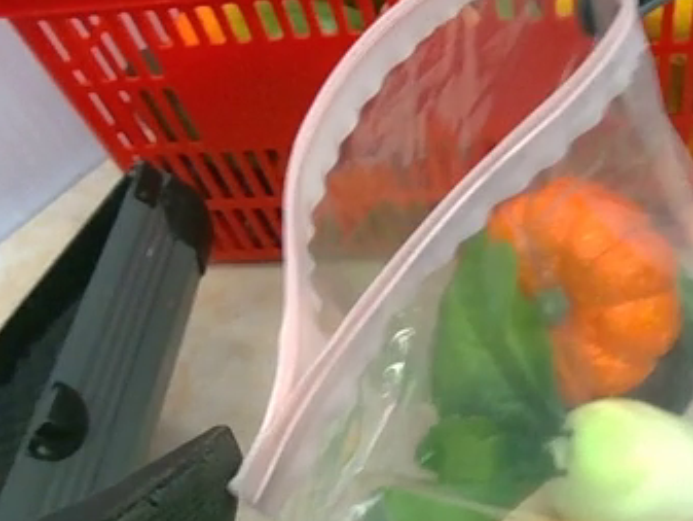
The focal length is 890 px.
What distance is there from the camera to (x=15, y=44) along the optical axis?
78.2 centimetres

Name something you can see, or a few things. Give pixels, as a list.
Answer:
- food (591,274)

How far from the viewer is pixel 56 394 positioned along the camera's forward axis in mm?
343

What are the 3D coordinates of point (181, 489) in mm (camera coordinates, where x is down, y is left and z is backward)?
(30, 21, -119)

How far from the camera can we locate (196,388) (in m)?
0.596

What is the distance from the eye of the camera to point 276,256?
2.152 feet

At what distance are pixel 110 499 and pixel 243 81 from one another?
0.450 m

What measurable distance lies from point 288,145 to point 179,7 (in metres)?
0.107

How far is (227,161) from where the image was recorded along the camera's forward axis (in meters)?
0.590

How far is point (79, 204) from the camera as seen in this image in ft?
2.599

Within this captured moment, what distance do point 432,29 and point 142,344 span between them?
0.204 metres

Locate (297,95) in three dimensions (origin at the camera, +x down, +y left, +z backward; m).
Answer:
(-0.095, 0.026, -0.537)

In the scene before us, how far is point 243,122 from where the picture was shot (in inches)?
22.08

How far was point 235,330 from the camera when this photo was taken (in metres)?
0.627
